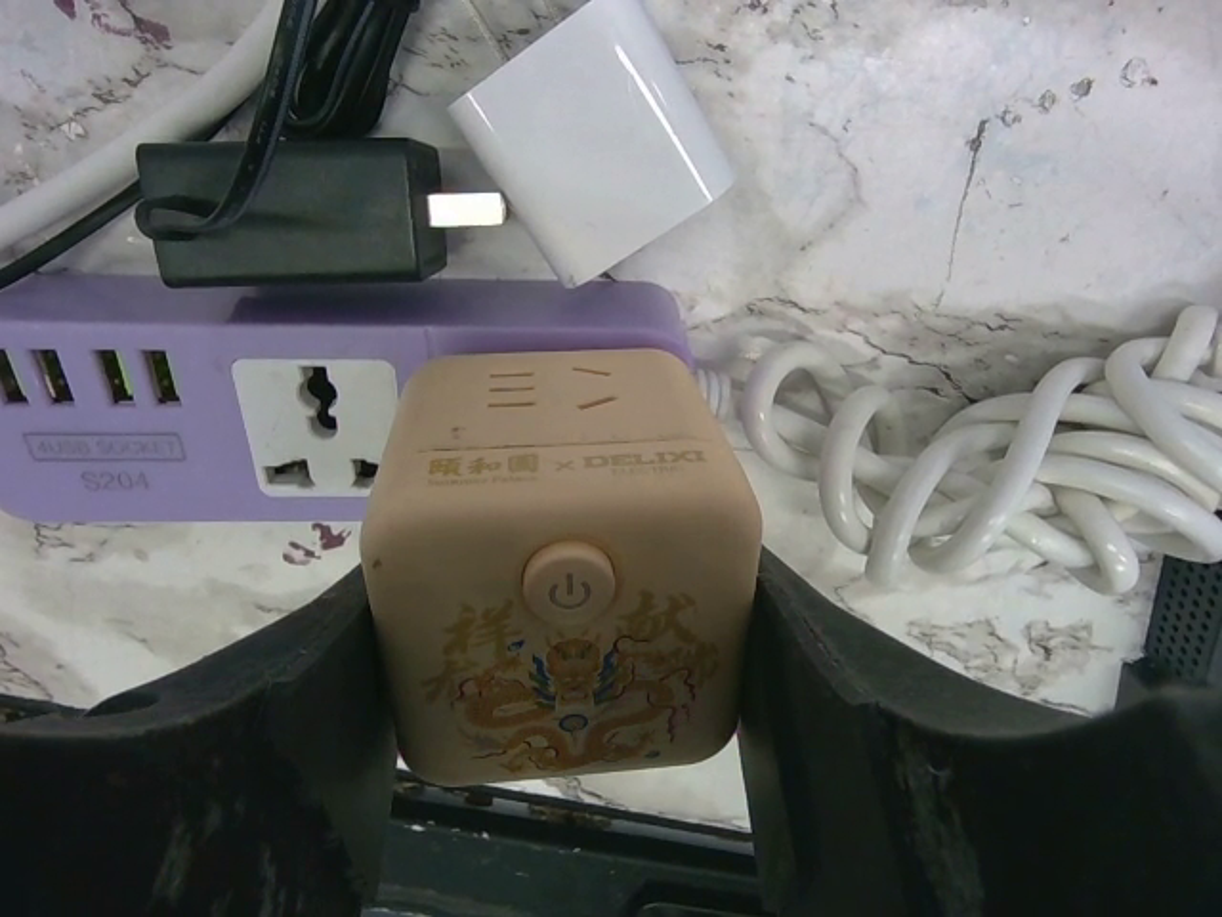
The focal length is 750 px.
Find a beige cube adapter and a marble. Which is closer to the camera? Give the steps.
Beige cube adapter: pixel (562, 533), depth ≈ 10.2 cm
Marble: pixel (974, 199), depth ≈ 17.7 cm
Compare the depths: 10.2 < 17.7
Closer to the camera: beige cube adapter
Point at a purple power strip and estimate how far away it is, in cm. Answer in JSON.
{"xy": [159, 457], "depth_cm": 16.4}
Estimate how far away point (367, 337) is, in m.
0.153
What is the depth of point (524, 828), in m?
0.292
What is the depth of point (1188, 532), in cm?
17.2
